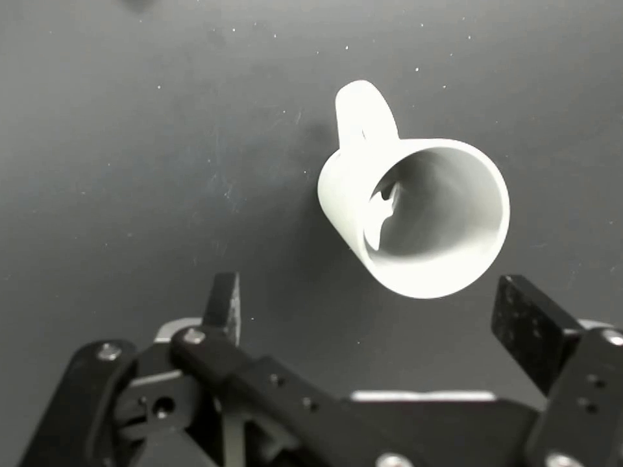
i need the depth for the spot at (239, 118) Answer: 34.6 centimeters
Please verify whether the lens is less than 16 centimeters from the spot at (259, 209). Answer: no
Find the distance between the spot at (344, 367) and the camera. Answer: 41.6 centimeters
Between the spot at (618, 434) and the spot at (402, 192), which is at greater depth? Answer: the spot at (402, 192)
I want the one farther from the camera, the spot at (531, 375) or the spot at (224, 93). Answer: the spot at (224, 93)
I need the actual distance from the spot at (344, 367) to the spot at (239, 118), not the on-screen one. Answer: 22.8 centimeters
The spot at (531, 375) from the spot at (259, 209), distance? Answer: 25.3 centimeters
